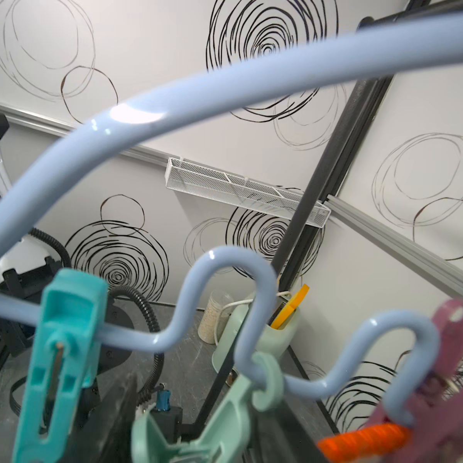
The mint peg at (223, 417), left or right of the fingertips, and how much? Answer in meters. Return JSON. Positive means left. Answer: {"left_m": -0.010}
